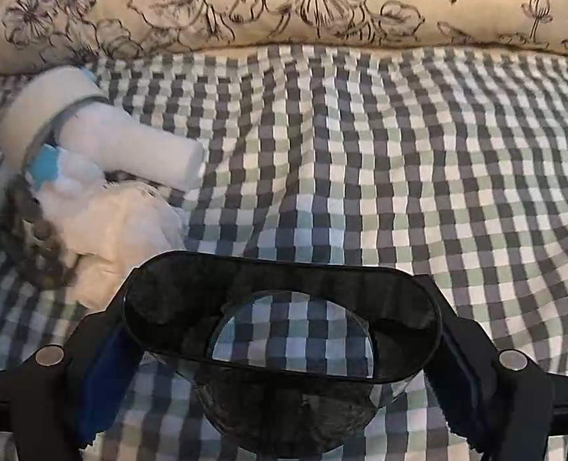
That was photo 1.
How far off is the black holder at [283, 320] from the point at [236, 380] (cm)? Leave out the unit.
10.6
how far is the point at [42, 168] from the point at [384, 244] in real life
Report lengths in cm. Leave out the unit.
19.7
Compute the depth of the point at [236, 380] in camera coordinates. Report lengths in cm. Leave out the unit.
8.6
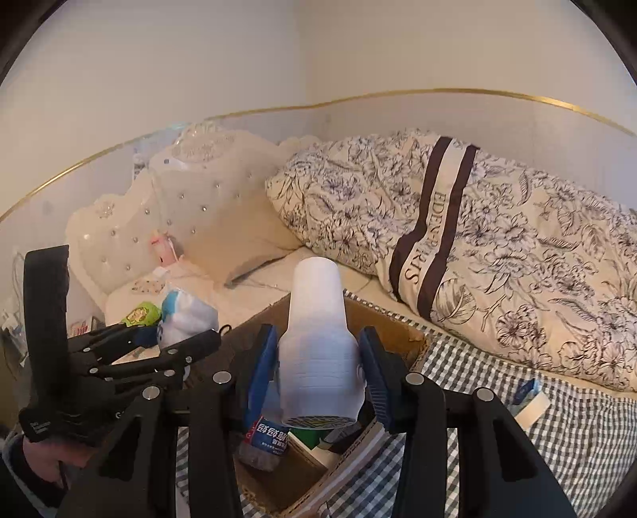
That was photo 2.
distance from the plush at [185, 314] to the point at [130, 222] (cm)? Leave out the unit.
92.1
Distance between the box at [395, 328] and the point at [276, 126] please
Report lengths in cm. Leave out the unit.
135.0
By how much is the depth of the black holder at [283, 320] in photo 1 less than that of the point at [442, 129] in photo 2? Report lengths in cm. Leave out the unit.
72.3
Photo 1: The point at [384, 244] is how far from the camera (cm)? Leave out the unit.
21.0
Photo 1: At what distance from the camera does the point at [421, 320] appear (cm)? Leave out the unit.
9.4
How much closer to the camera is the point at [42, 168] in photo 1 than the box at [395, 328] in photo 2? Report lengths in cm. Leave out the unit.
10.5
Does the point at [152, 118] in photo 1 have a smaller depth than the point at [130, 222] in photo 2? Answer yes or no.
yes
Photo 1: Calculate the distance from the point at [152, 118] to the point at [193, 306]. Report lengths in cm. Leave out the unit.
20.1
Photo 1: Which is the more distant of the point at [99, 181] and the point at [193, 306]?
point at [99, 181]
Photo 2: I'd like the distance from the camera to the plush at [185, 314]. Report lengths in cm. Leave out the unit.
18.5
